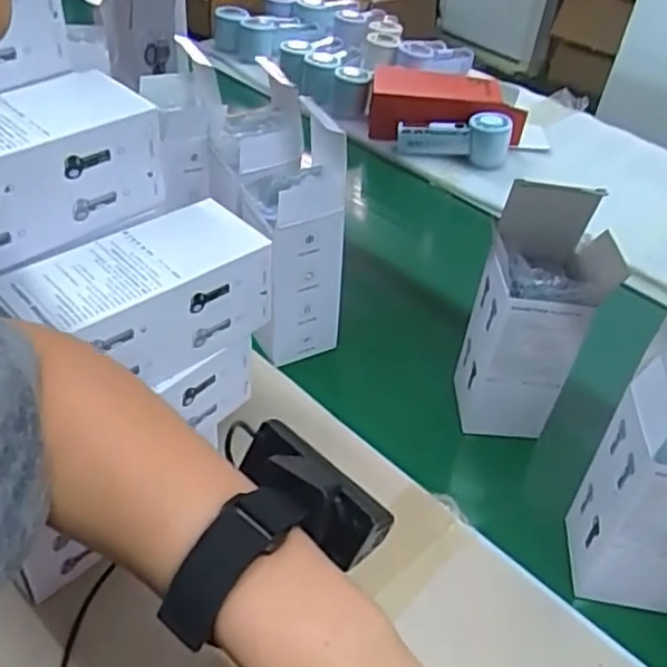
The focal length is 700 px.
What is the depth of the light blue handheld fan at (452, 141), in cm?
99.4
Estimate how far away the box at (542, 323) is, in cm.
59.1
